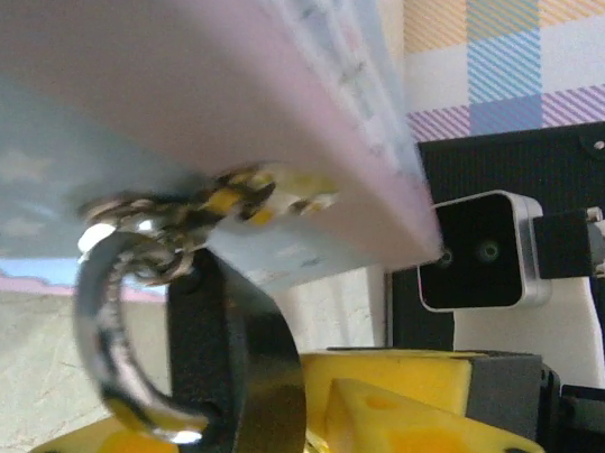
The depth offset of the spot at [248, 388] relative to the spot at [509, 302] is -7.2 cm.
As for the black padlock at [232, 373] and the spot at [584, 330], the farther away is the spot at [584, 330].
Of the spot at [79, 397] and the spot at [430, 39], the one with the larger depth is the spot at [430, 39].
